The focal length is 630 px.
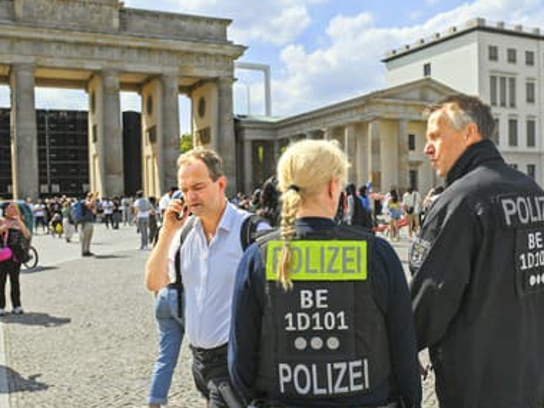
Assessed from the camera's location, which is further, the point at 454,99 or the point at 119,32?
the point at 119,32

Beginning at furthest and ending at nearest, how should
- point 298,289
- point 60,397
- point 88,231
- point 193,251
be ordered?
point 88,231 → point 60,397 → point 193,251 → point 298,289

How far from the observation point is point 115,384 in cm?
603

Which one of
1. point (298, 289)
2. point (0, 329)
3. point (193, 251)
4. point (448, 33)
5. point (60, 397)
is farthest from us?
point (448, 33)

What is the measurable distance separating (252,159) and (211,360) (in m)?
61.0

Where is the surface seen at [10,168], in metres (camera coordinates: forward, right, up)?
(54.96, -22.42, 3.05)

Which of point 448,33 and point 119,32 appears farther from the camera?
point 448,33

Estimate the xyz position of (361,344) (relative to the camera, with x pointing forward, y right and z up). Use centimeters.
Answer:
(206, 30, -46)

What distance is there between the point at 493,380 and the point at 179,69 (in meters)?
53.2

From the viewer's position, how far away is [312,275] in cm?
203

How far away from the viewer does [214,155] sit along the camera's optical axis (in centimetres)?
339

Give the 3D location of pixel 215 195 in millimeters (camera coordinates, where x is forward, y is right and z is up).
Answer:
(3299, -294, 44)

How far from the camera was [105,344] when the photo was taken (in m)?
7.76

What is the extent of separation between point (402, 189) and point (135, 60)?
24.4m

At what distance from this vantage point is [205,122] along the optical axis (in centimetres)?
5766

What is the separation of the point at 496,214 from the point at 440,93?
183ft

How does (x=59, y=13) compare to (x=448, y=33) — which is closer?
(x=59, y=13)

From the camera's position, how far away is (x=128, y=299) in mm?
11199

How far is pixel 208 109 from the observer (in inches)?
2227

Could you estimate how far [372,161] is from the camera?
5271 centimetres

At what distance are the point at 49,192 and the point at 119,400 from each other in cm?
5360

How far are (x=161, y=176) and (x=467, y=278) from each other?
5186 centimetres

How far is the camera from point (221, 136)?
55114mm
